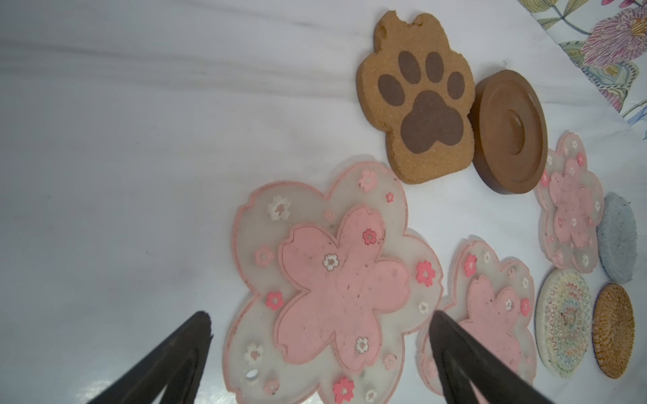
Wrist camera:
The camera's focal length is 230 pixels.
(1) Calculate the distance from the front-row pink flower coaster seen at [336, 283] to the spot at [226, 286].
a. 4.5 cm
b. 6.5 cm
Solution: b
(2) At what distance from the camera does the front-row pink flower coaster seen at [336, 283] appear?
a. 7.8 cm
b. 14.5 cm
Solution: b
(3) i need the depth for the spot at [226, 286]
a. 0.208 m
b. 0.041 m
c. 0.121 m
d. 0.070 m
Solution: c
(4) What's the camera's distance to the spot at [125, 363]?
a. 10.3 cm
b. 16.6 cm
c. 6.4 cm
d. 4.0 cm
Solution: a
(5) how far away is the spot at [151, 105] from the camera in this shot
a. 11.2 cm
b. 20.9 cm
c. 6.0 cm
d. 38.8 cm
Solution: a
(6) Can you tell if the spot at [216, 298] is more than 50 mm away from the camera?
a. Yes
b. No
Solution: a
